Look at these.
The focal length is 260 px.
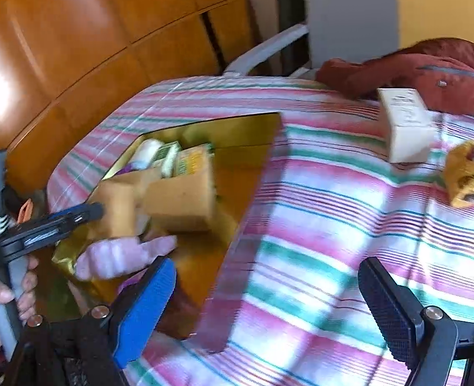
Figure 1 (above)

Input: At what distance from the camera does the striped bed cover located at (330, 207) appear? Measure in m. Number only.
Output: 0.249
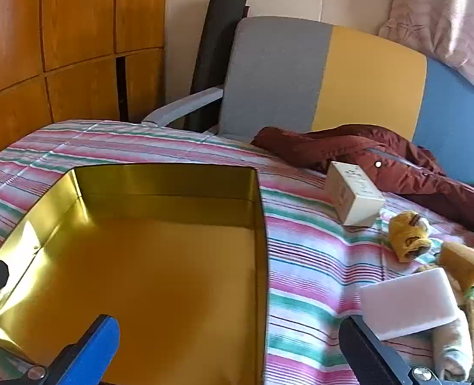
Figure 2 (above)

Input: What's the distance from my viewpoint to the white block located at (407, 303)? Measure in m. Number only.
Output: 0.192
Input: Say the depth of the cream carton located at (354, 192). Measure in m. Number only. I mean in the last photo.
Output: 0.321
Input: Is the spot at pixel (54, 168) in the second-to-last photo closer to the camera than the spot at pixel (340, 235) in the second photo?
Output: no
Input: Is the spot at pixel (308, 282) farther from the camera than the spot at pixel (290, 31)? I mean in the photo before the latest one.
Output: no
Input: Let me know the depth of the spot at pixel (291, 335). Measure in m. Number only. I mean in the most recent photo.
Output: 0.203
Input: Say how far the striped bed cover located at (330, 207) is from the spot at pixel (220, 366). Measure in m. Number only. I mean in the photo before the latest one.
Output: 0.185
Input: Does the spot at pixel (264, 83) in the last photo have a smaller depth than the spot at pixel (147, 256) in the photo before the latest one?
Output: no
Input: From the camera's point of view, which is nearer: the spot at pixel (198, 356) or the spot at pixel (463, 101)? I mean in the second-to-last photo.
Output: spot at pixel (198, 356)
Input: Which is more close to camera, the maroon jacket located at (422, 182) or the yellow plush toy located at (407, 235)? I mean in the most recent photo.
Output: yellow plush toy
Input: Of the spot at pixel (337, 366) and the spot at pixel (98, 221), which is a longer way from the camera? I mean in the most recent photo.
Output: spot at pixel (98, 221)
